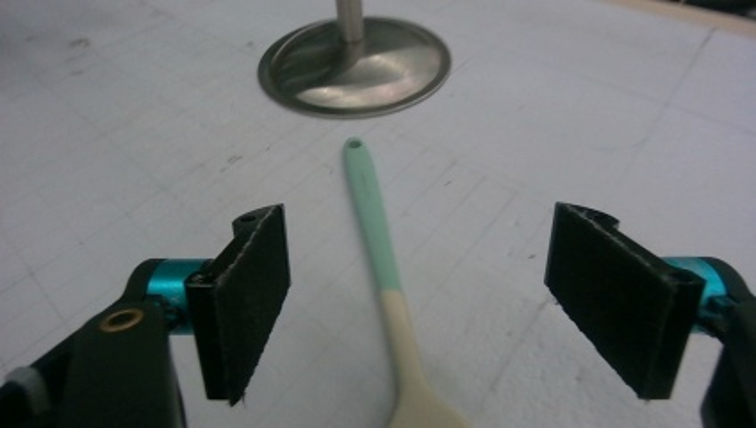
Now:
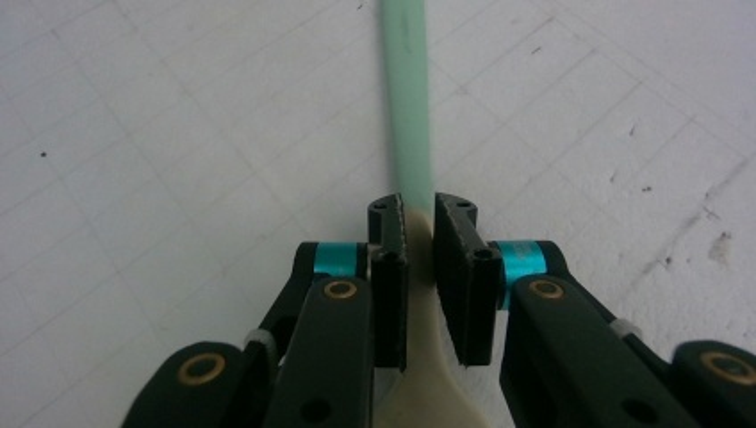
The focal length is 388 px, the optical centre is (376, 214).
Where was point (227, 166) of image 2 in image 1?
hidden
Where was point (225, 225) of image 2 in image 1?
hidden
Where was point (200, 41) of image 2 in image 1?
[228, 207]
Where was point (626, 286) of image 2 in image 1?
[530, 319]
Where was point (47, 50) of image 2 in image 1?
[124, 227]
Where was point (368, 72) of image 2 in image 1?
[342, 211]
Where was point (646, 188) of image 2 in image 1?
[531, 256]
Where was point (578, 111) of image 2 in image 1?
[480, 216]
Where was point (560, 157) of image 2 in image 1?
[474, 246]
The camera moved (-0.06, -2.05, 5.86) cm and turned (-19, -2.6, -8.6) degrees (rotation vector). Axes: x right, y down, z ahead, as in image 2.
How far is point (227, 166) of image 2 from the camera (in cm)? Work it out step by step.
Match in image 1: hidden, so can't triangulate
Estimated depth ≈ 12.0 cm
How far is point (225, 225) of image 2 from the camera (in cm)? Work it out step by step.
Match in image 1: hidden, so can't triangulate
Estimated depth ≈ 11.3 cm
